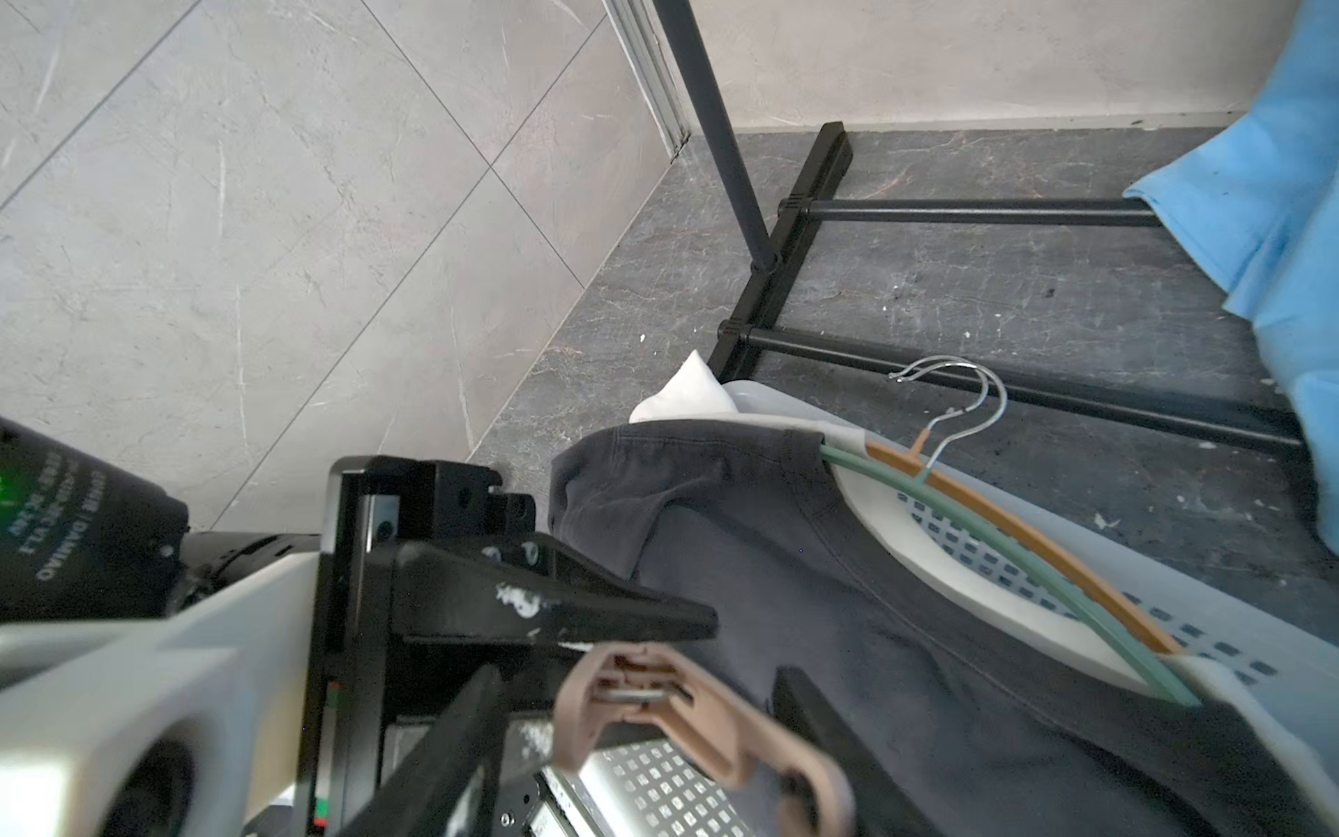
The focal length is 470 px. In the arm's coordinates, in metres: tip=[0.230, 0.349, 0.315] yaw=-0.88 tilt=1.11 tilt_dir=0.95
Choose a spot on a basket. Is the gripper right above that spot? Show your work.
Basket: pixel (957, 546)
Where the gripper would land: (666, 690)
Gap right in the picture ≈ 0.084 m
Gap up in the picture ≈ 0.073 m
Picture right, in the arm's axes = (cos(yaw), sin(yaw)) = (cos(-0.88), sin(-0.88)) = (0.637, -0.771)
Picture up, in the arm's axes = (-sin(yaw), cos(yaw)) = (0.771, 0.637)
Move = gap right · picture right + gap up · picture up = 0.084 · (0.637, -0.771) + 0.073 · (0.771, 0.637) = (0.110, -0.018) m
New position = tip + move = (0.230, 0.349) + (0.110, -0.018) = (0.340, 0.331) m
Distance to move = √(0.110² + (-0.018)²) = 0.111 m
Lined up (within 0.02 m)? 0.111 ≥ 0.02, so no
